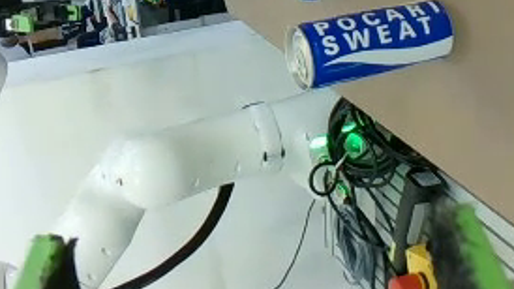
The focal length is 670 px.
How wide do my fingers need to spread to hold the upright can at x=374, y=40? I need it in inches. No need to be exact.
Around 2 inches across.
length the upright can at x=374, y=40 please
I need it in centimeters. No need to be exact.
close to 14 centimeters
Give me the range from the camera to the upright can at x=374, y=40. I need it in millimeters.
Maybe 514 millimeters.
